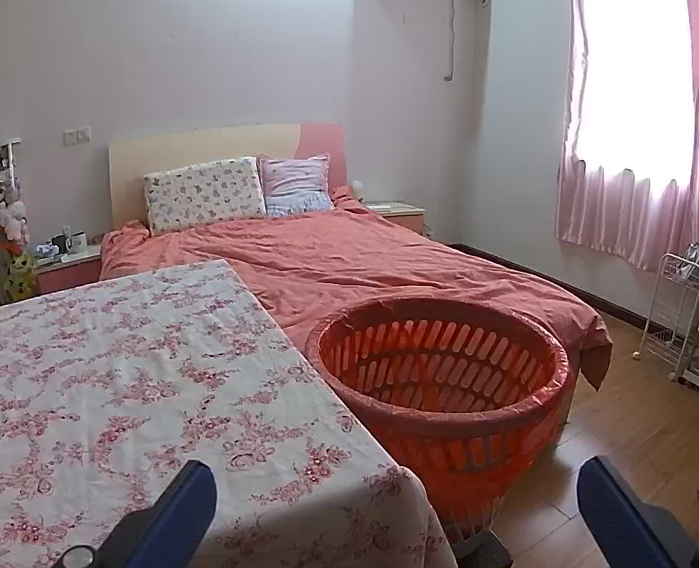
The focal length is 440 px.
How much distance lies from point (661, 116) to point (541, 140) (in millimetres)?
936

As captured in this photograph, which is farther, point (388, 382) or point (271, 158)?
point (271, 158)

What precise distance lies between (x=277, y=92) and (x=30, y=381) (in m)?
2.609

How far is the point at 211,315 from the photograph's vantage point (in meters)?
0.509

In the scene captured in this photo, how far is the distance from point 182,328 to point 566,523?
1.099 metres

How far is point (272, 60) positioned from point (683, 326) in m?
2.874

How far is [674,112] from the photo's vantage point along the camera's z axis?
1.772 metres

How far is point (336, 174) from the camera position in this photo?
2.805 m

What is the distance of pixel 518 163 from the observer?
2.922 metres

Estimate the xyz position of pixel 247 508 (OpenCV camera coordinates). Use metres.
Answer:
(-0.063, 0.128, 0.229)

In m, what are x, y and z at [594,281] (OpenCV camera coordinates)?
(1.526, -0.054, 2.470)

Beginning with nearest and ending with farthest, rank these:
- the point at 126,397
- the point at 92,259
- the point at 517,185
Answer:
the point at 126,397, the point at 92,259, the point at 517,185

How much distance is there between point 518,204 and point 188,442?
3071mm

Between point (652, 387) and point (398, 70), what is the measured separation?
8.540 ft

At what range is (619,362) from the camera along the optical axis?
1.817 meters

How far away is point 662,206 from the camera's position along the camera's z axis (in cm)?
191.1

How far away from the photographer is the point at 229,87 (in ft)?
8.086

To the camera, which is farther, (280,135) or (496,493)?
(280,135)

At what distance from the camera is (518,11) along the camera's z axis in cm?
265.2

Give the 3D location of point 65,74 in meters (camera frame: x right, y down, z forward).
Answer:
(-1.675, -1.278, 1.972)

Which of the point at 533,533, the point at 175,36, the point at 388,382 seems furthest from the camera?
the point at 175,36

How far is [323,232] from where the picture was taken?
6.953ft

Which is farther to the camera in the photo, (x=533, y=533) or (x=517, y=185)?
(x=517, y=185)
